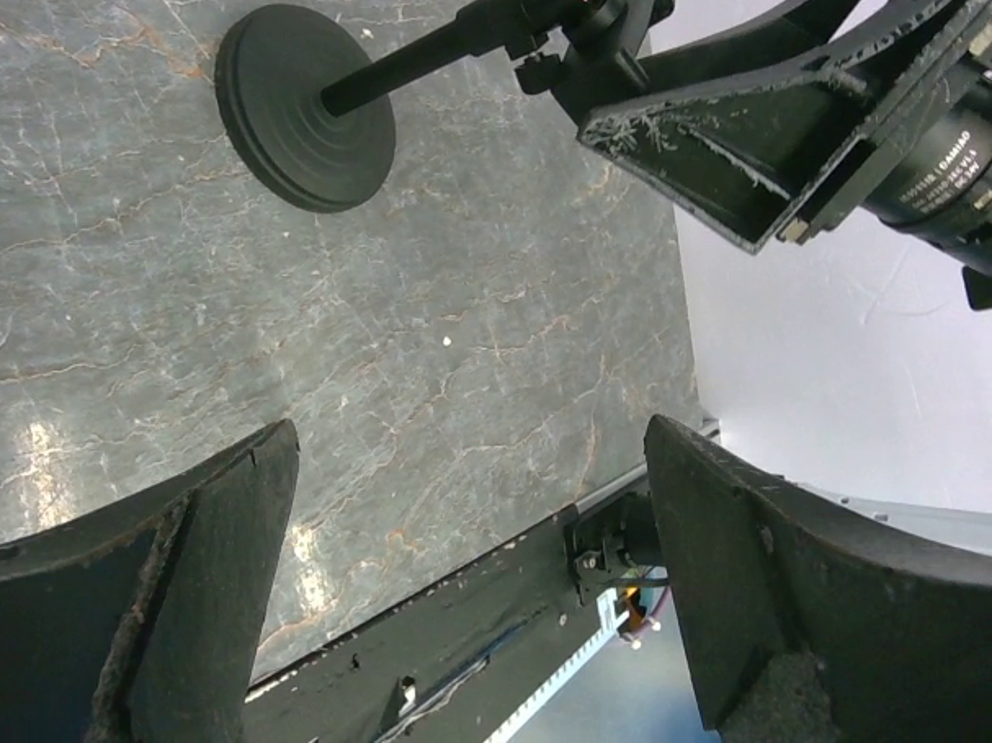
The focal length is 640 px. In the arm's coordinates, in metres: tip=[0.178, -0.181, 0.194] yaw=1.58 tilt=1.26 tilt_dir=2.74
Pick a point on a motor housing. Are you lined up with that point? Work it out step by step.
Motor housing: pixel (937, 154)
Going straight down, the gripper lands at: (126, 451)
Offset right in the image ≈ 0.152 m
Offset up in the image ≈ 0.101 m
Image right, in the arm's axes = (cos(yaw), sin(yaw)) = (cos(1.58), sin(1.58)) = (-0.009, 1.000)
Image up, in the arm's axes = (-sin(yaw), cos(yaw)) = (-1.000, -0.009)
Move = offset right * image right + offset up * image up = 0.152 * (-0.009, 1.000) + 0.101 * (-1.000, -0.009) = (-0.102, 0.151) m
New position = tip + move = (0.178, -0.181) + (-0.102, 0.151) = (0.076, -0.030) m
Distance to move = sqrt((-0.102)^2 + 0.151^2) = 0.182 m
Lined up (within 0.02 m)? 0.182 >= 0.02, so no
